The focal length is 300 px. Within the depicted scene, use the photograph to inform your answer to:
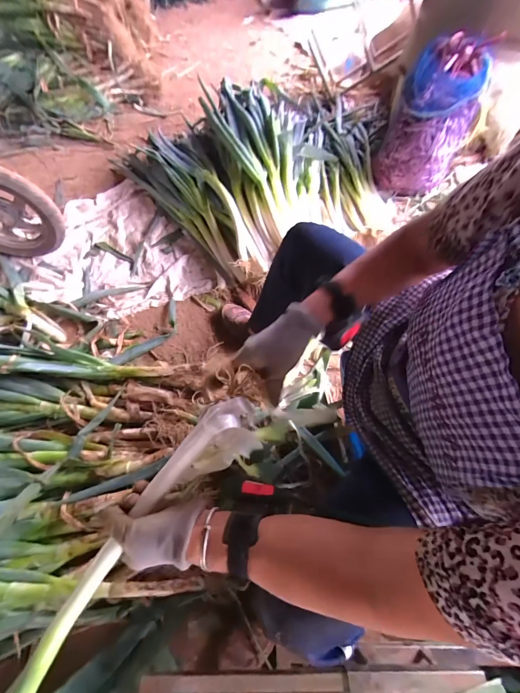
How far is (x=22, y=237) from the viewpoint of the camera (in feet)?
3.72

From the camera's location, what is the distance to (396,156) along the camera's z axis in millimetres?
1057

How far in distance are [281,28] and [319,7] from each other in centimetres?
23.9

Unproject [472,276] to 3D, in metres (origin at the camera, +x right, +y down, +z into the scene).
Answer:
(0.184, -0.061, 0.256)

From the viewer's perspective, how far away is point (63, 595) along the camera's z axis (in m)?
0.53

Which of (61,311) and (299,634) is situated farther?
(61,311)

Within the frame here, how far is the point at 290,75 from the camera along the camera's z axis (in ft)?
5.48

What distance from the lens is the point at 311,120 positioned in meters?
1.24

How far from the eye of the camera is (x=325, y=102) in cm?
144.3

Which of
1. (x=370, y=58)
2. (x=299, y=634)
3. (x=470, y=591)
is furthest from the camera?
(x=370, y=58)

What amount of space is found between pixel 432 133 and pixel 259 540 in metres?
1.26

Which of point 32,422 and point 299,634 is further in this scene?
point 32,422

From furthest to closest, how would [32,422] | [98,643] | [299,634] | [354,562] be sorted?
1. [32,422]
2. [98,643]
3. [299,634]
4. [354,562]

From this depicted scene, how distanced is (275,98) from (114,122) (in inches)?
37.63

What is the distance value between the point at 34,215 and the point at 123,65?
110.3 cm

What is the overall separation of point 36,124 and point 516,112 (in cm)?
216.9

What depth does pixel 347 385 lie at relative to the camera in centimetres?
53.6

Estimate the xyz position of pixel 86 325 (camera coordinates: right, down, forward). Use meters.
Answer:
(-0.575, -0.070, 0.991)

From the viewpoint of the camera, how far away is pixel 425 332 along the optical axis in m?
0.30

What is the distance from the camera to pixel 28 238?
1.14 m

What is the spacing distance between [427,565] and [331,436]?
53.5 centimetres

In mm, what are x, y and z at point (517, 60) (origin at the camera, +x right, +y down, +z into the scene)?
(793, -881, 905)

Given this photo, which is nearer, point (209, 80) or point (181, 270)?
point (181, 270)
